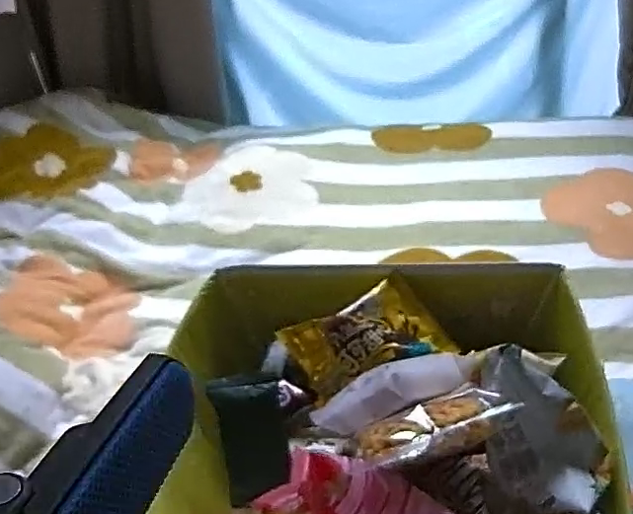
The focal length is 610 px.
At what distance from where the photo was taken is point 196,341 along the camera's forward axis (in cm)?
49.9

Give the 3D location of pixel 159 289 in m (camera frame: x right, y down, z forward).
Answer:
(-0.278, 0.060, 1.048)

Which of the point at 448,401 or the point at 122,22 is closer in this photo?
the point at 448,401

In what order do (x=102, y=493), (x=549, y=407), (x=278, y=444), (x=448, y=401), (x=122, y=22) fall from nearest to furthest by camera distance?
(x=102, y=493) → (x=549, y=407) → (x=448, y=401) → (x=278, y=444) → (x=122, y=22)

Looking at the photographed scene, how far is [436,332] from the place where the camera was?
0.479 m

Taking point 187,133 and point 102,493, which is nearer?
point 102,493

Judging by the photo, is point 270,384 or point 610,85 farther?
point 610,85

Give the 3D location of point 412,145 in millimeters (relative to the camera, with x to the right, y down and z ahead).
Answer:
(209, -246, 1316)

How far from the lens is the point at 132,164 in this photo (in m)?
1.352

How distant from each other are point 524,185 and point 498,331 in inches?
27.84

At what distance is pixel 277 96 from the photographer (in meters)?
1.722

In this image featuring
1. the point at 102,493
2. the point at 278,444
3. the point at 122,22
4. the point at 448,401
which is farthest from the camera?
the point at 122,22

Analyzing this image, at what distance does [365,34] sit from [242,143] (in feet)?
1.585

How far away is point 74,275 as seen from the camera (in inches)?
40.60

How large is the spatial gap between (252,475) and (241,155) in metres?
1.010

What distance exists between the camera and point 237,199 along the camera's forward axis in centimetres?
121.7

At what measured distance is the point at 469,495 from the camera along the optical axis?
0.357m

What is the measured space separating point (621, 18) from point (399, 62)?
613mm

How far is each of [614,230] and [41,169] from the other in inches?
46.88

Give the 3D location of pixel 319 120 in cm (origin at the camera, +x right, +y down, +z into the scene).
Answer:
(0.4, -39.2, 173.9)

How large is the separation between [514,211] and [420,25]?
0.702 metres

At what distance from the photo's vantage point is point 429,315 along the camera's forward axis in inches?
19.28

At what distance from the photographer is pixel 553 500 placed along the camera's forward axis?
0.319 meters
